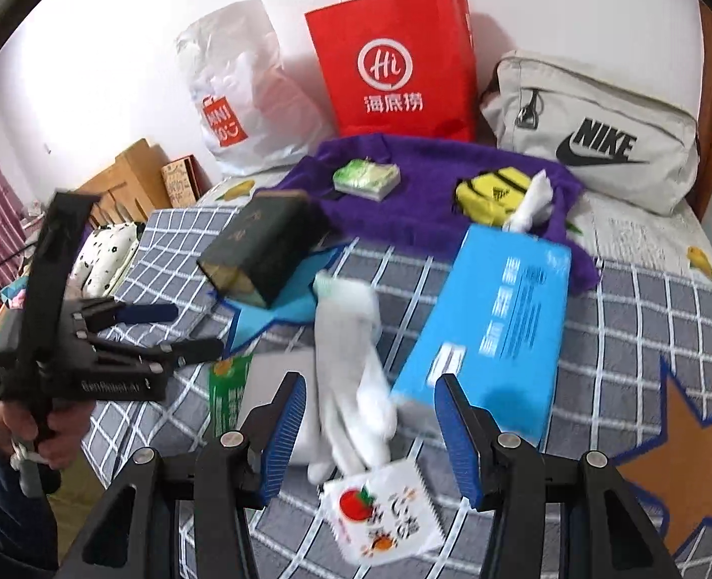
Q: Tell me whether the point at <208, 311> is closer to the camera than the point at <282, 77>. Format: JSON
A: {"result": true}
Q: Range to the point at <398, 501>? Use cm. Format: JSON
A: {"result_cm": 15.1}
Q: The point at <366, 395>: less than 40 cm from camera? Format: JSON
A: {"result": true}
Q: Find the depth of the point at <236, 168>. Use cm. Format: JSON
A: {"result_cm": 54.9}
Q: Say the depth of the point at <156, 448>. Use cm. Format: JSON
A: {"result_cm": 21.2}
